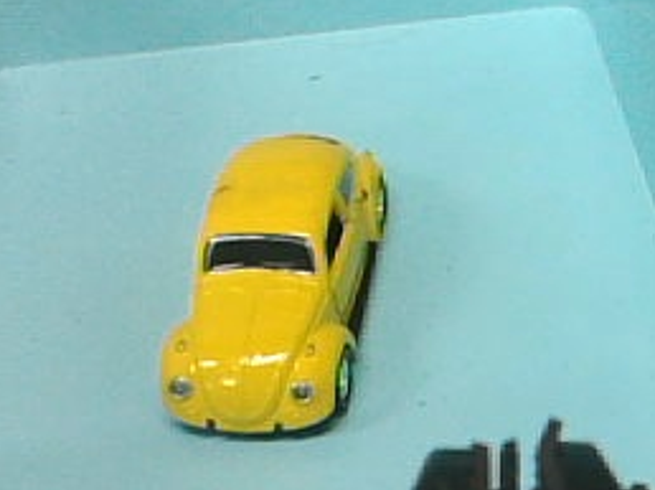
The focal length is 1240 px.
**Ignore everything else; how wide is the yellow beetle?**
47 millimetres

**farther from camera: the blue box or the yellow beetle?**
the blue box

